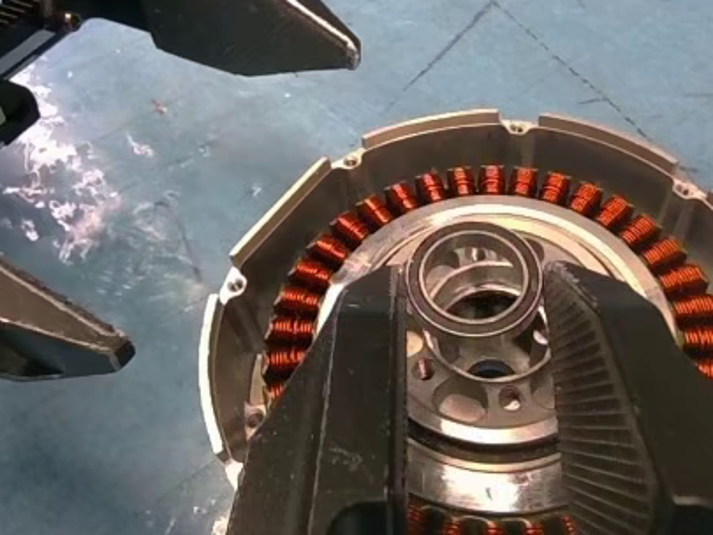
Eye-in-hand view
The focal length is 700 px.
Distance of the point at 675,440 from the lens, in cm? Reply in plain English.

The z-distance from the camera to the point at 675,440 is 6.4 cm.

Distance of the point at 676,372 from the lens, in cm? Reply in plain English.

The z-distance from the camera to the point at 676,372 is 7.1 cm.

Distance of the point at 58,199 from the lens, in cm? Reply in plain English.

The z-distance from the camera to the point at 58,199 is 19.9 cm.

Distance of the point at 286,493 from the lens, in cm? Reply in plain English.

The z-distance from the camera to the point at 286,493 is 6.4 cm.

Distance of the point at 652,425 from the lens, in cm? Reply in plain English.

The z-distance from the camera to the point at 652,425 is 6.5 cm.

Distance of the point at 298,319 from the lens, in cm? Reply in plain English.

The z-distance from the camera to the point at 298,319 is 12.7 cm.

